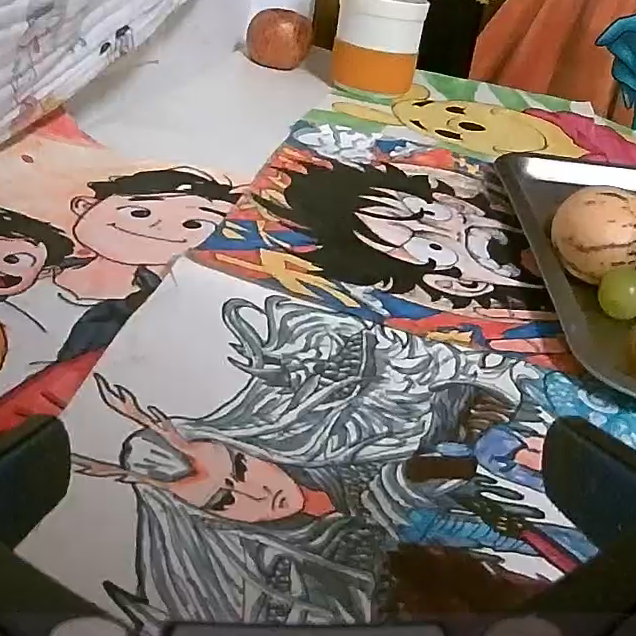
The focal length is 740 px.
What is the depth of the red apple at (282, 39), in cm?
72.8
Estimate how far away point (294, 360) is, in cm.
26.8
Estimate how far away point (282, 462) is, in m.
0.22
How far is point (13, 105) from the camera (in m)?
0.36
